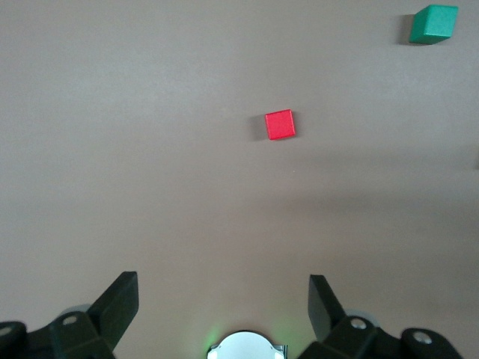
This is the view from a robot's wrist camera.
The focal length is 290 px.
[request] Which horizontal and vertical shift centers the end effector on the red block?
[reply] right by 83 mm, then up by 140 mm
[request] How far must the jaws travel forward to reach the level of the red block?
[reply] roughly 399 mm
